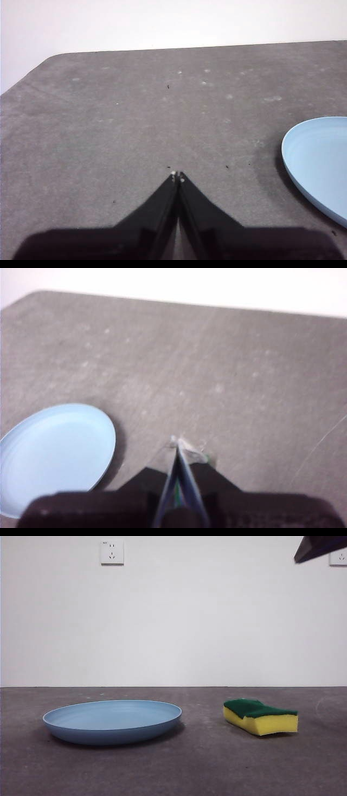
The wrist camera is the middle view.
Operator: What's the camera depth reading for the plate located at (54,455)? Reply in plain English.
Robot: That's 40.1 cm.
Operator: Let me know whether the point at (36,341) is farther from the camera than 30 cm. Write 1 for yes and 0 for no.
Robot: 1
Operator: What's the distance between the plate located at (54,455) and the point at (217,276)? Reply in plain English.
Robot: About 59.9 cm.
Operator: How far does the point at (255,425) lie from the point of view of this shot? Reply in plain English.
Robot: Estimated at 42.3 cm.
